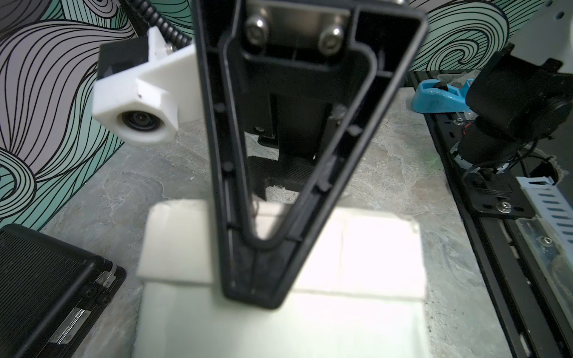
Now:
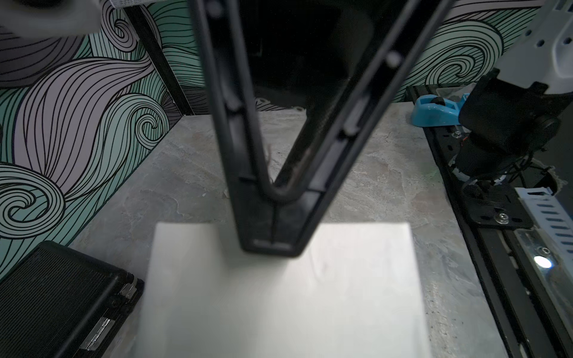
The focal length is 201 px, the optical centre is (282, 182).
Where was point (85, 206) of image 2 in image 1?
[60, 188]
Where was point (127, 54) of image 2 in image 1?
[106, 20]
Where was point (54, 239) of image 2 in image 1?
[24, 222]
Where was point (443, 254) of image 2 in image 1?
[444, 243]
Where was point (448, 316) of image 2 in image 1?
[449, 306]
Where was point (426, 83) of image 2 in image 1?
[427, 69]
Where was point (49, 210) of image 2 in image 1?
[17, 190]
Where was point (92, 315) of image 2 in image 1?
[63, 307]
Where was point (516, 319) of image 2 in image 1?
[517, 309]
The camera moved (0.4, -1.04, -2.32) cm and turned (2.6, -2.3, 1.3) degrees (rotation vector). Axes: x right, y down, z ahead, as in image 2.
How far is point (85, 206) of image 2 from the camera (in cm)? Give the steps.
Match in image 1: (60, 188)
Lens distortion: small
Without the rotation = (60, 188) rotated by (-2.6, 2.3, -1.3) degrees = (77, 201)
Parallax in x = 77 - 85 = -8 px, too small to triangulate
Estimated depth ~ 47.6 cm
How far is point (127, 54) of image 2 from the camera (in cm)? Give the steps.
Match in image 1: (106, 20)
Lens distortion: small, but non-square pixels can throw off triangulation
Estimated depth ~ 55.6 cm
